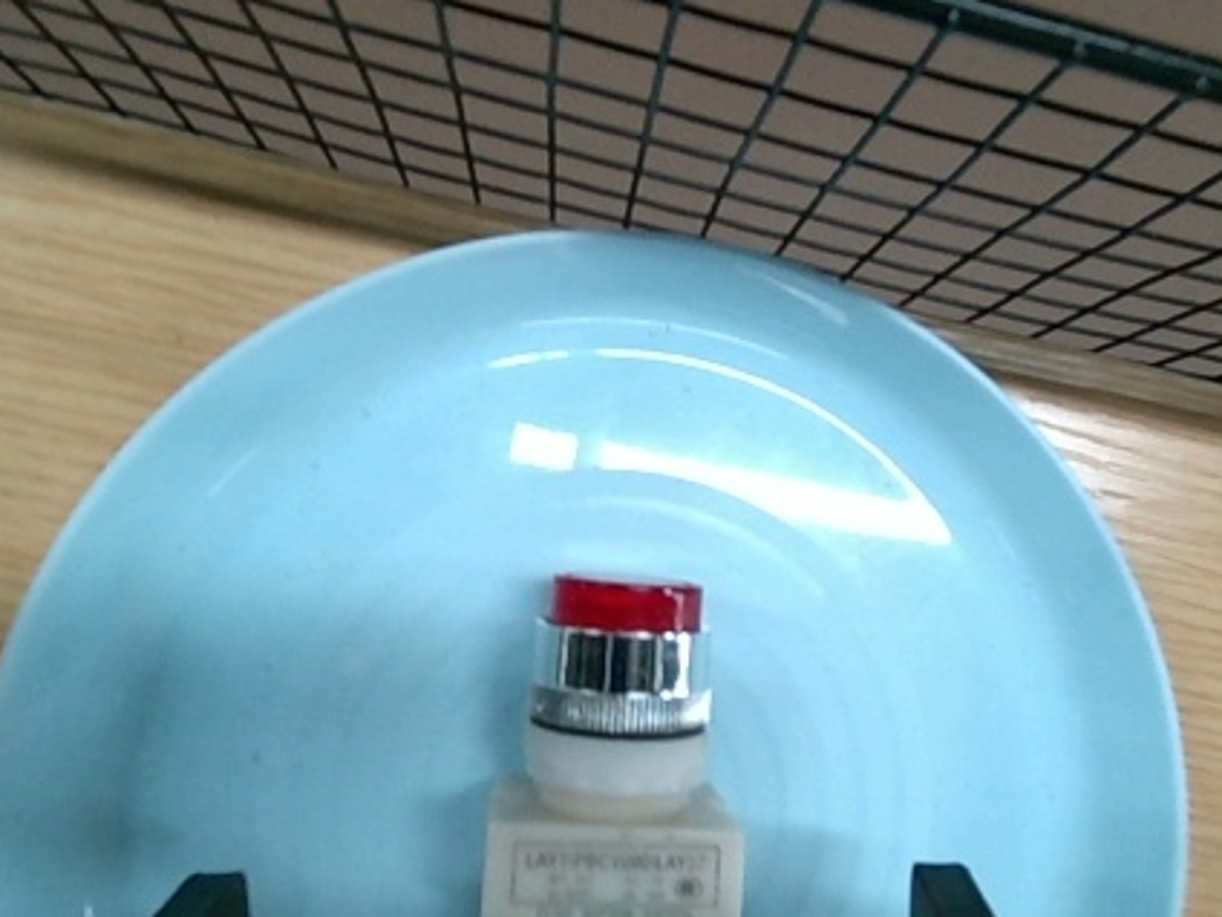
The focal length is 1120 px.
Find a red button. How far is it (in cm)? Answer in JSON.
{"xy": [606, 604], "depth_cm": 16.9}
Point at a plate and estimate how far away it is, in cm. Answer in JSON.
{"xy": [260, 673], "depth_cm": 18.0}
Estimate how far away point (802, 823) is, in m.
0.191
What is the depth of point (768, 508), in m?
0.192
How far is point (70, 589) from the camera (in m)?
0.166
